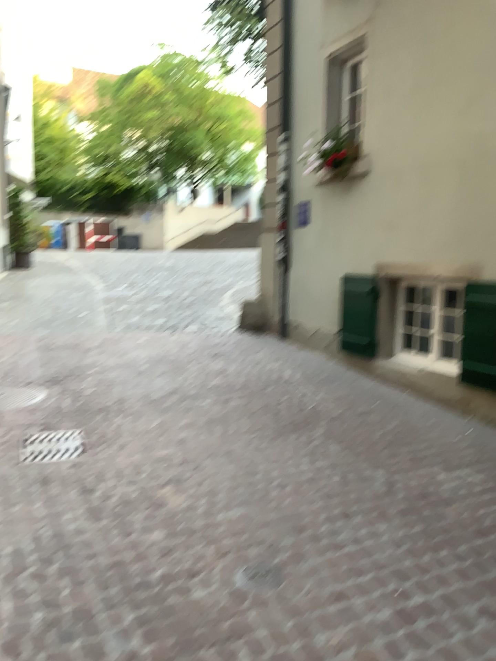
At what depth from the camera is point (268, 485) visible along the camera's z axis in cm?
326

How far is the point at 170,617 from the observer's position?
7.01 feet

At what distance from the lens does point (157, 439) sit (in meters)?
3.94

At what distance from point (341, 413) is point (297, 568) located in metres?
2.19

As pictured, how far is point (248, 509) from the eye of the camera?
298cm

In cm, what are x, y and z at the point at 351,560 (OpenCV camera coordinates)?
(47, 106, 253)

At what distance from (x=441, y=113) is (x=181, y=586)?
13.3 ft

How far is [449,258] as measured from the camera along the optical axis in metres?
4.63

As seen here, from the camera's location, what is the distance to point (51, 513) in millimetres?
2871

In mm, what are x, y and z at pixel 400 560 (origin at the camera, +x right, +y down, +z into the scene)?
(691, 1059, 2531)

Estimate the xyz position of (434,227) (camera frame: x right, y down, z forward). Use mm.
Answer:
(1576, -864, 4723)

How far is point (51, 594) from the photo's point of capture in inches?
88.2

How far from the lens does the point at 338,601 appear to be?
7.39 feet

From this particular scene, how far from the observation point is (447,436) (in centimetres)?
403

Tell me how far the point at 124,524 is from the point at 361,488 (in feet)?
4.49

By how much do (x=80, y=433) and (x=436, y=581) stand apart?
8.58ft

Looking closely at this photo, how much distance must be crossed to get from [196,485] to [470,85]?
3579 mm
